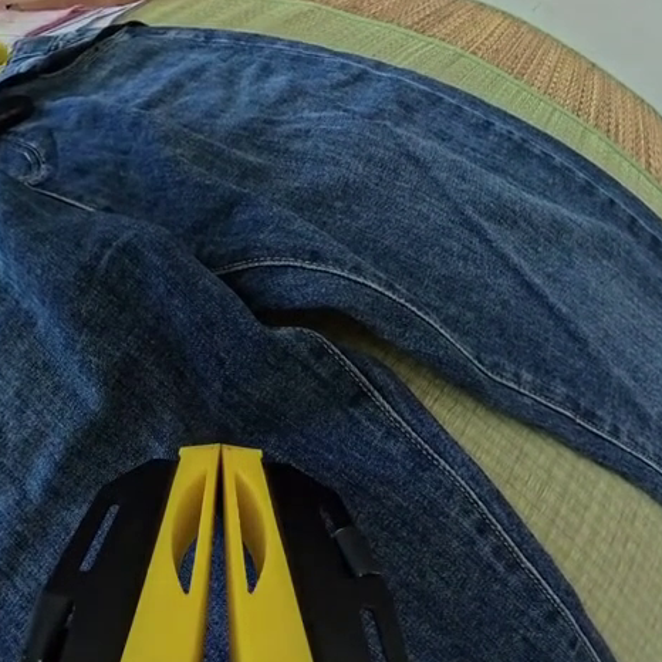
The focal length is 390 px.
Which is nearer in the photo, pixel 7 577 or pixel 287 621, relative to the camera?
pixel 287 621

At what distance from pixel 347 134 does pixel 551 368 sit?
0.722ft

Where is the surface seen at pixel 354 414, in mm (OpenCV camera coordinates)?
(13, 42, 204)

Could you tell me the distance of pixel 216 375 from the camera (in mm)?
194

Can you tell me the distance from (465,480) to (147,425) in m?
0.169

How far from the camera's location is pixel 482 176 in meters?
0.312

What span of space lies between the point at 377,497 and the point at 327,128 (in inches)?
10.83

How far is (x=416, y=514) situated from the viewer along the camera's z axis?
0.608ft

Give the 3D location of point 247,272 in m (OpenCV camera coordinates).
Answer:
(-0.044, -0.033, 0.219)

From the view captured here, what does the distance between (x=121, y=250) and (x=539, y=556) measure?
286 millimetres

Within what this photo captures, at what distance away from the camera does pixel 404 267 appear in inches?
10.25

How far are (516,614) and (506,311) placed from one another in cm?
17.8

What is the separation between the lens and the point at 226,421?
0.618 feet

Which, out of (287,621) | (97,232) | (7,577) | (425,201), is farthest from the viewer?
(425,201)

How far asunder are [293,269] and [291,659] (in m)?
0.187

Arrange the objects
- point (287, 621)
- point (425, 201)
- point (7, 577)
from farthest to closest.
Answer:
point (425, 201) > point (7, 577) > point (287, 621)

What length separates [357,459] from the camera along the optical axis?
0.633ft

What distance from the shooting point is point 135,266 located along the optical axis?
201mm

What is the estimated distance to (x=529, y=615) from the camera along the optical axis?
0.550ft

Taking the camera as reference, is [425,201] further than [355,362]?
Yes

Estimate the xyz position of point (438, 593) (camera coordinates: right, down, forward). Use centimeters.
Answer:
(6.2, 12.2, 16.8)

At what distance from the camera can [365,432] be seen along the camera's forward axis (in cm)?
20.1

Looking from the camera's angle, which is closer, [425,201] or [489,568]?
[489,568]
